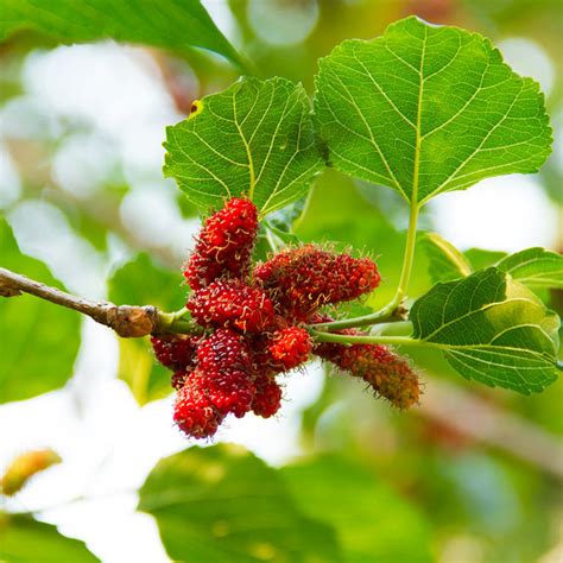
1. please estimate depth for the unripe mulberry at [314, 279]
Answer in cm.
28.1cm
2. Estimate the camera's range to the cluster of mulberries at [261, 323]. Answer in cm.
27.6cm
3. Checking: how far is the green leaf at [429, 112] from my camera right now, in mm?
292mm
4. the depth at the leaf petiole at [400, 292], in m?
0.294m
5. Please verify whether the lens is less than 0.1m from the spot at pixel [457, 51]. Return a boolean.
false
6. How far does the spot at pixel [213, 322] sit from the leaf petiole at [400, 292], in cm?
4.2cm
